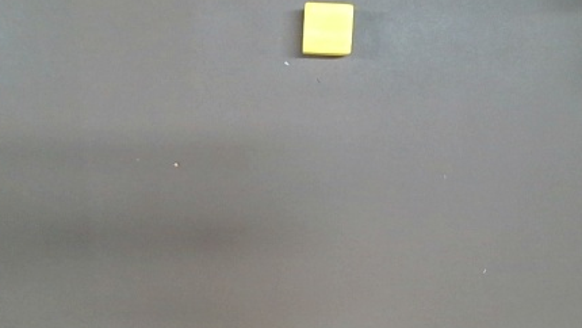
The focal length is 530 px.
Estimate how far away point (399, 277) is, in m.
0.633
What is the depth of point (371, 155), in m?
0.603
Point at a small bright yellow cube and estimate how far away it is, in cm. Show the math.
Pixel: (329, 22)
Edge pixels: (326, 54), (329, 3)
Size in pixels = sqrt((329 - 326)^2 + (54 - 3)^2) = 51 px
Real size ≈ 5.0 cm
Distance from the camera = focal length * real size / size in pixels = 530 * 5.0 / 51 = 52.0 cm
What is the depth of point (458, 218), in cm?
61.6
